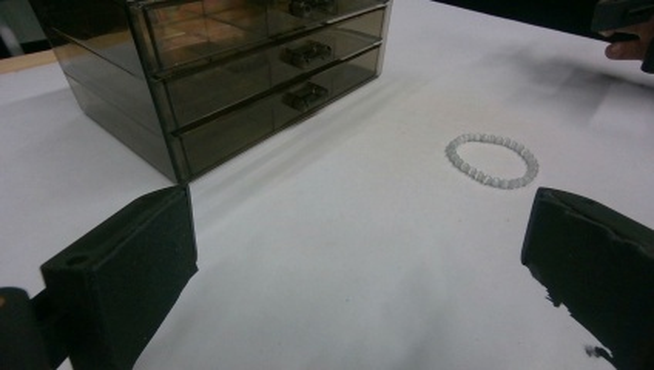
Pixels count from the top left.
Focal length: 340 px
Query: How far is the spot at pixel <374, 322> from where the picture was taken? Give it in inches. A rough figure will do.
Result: 6 inches
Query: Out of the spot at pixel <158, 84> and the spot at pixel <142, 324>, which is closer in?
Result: the spot at pixel <142, 324>
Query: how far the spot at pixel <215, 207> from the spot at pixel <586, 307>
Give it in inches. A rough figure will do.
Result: 7 inches
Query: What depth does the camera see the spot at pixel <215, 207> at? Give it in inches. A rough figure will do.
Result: 8 inches
